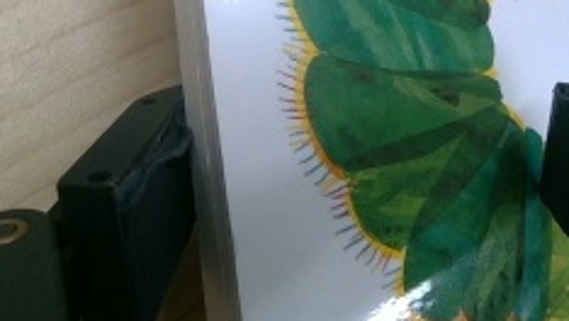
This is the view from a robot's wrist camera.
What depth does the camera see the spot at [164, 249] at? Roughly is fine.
8 centimeters
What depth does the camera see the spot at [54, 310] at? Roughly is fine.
6 centimeters
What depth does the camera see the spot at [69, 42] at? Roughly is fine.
11 centimeters
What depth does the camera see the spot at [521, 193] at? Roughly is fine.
10 centimeters
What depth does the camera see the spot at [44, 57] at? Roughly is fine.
11 centimeters
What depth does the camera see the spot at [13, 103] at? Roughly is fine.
10 centimeters
